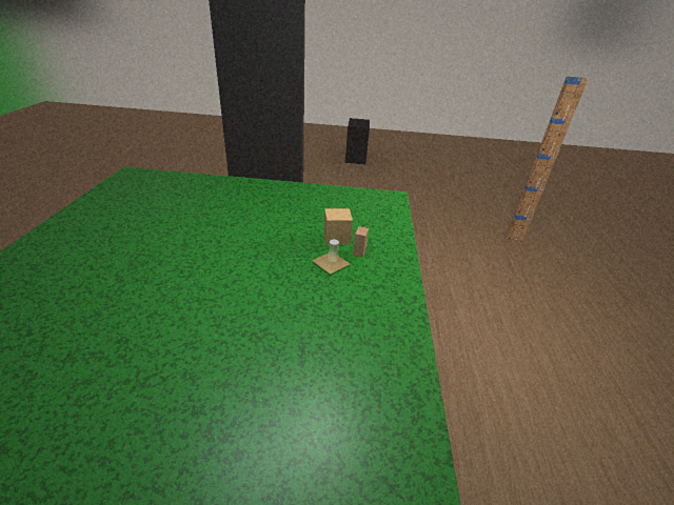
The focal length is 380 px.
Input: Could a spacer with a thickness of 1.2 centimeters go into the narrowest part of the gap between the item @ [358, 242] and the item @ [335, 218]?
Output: yes
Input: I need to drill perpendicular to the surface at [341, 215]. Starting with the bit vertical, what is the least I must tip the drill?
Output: 1°
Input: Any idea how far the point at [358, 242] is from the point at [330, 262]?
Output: 9.8 centimeters
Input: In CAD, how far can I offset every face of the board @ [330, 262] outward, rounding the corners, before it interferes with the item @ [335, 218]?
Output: 4.7 centimeters
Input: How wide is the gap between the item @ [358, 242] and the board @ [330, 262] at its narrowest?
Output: 4.2 centimeters
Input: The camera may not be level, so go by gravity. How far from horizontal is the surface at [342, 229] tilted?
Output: 90°
